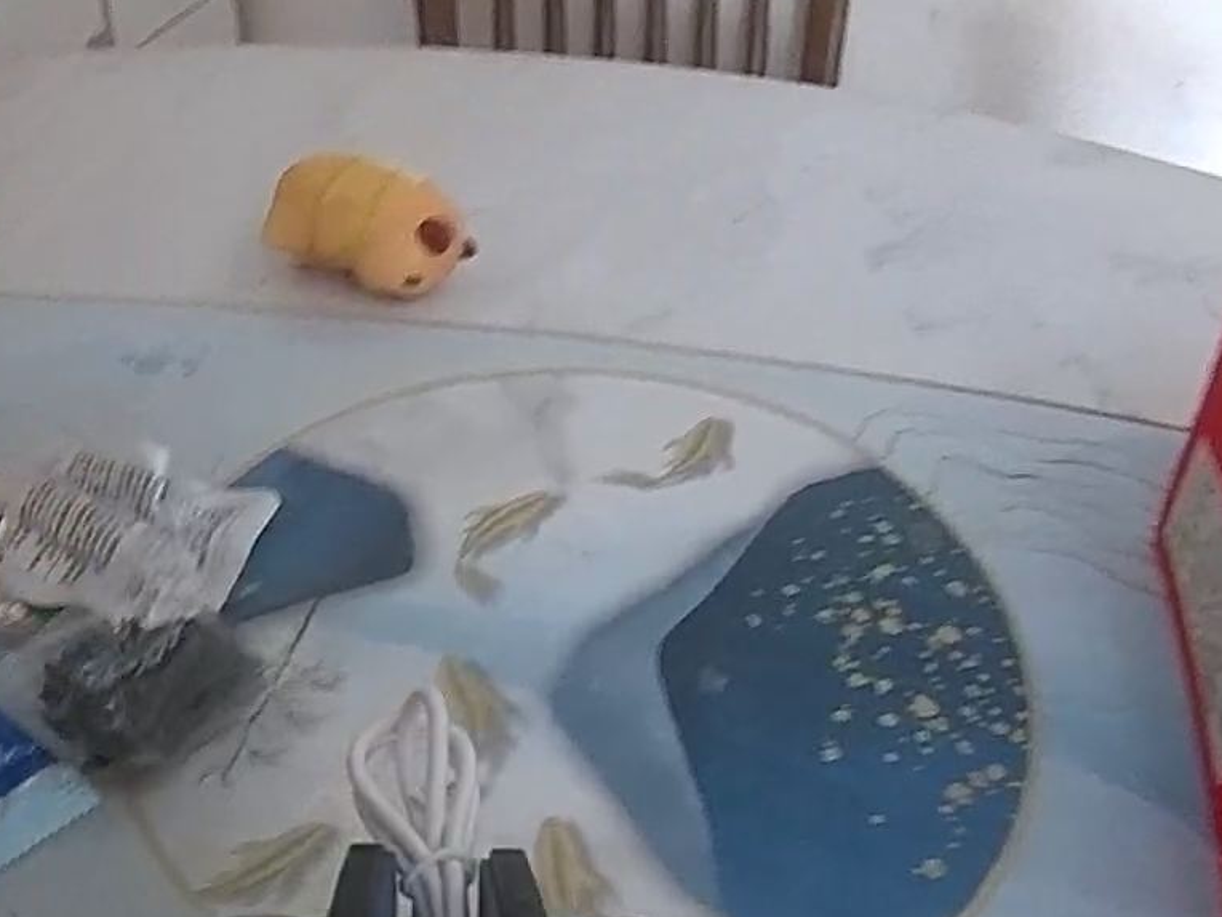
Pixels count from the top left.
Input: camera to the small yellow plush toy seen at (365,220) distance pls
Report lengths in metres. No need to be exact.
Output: ~0.42 m
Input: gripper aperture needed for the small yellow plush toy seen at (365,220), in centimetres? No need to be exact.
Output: ~4 cm
